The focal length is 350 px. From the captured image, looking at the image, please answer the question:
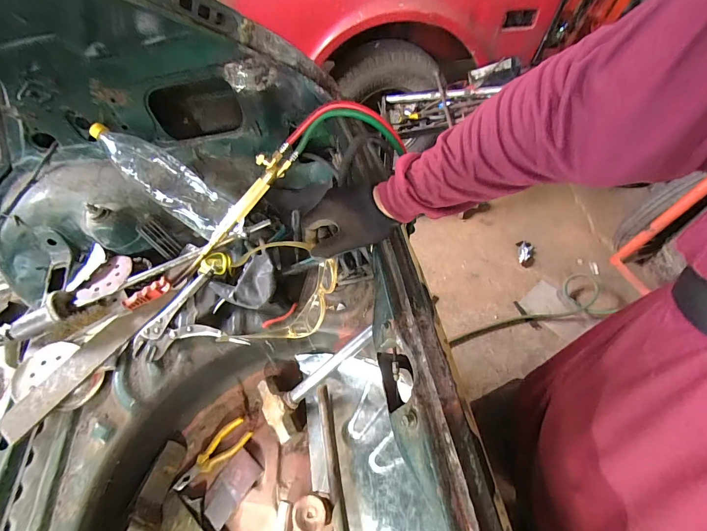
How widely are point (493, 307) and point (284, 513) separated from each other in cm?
129.8

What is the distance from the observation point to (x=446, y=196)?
0.445 m

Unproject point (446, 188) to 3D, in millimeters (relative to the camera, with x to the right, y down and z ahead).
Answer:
(113, -94, 429)

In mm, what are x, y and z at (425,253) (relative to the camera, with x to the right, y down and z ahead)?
(374, -62, 1827)

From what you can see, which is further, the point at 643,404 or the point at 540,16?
the point at 540,16

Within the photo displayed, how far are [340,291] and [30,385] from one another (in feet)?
1.956

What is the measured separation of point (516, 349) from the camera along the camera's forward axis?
1.492 m

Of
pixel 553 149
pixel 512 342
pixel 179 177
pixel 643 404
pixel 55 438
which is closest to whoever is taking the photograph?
pixel 643 404

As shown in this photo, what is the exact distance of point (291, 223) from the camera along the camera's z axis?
0.832 meters

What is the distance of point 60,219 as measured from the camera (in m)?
0.793

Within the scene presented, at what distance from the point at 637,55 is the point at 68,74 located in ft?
2.911

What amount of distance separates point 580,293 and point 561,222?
0.388 m

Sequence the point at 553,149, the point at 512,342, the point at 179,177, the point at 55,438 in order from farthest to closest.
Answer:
the point at 512,342 > the point at 179,177 > the point at 55,438 > the point at 553,149

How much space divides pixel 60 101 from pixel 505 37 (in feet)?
5.611

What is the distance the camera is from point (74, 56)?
0.650 metres

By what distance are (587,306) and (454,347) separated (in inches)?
25.21

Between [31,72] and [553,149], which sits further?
[31,72]

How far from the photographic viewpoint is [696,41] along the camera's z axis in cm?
22.8

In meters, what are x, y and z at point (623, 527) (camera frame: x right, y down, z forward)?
(0.198, 0.192, 0.260)

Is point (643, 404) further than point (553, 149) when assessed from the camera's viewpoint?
No

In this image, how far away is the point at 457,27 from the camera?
156.0 cm

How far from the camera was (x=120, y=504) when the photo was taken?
0.648 metres

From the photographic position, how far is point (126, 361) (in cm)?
68.5
